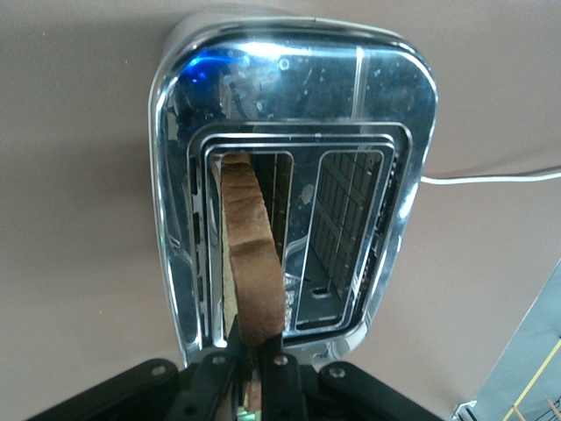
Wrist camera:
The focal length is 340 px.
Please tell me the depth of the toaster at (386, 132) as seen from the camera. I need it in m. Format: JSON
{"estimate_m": 0.177}
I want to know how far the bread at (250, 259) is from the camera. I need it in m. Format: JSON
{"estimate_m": 0.129}
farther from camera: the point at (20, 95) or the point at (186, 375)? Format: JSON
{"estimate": "point at (20, 95)"}
